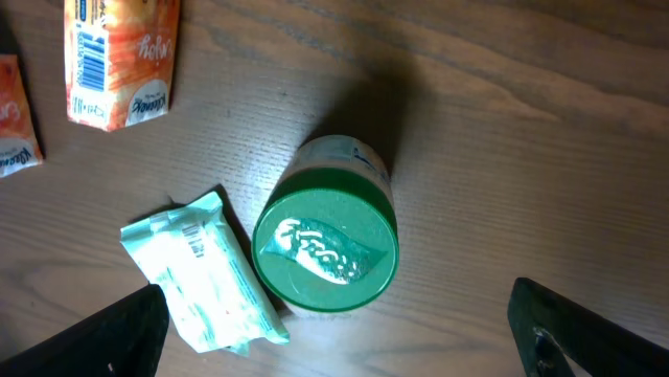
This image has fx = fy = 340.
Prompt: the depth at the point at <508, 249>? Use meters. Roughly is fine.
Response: 0.23m

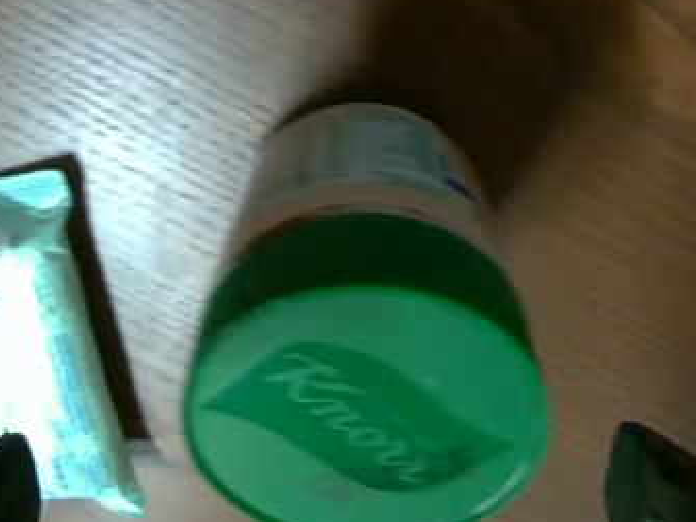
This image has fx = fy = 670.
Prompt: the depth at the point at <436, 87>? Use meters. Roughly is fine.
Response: 0.17m

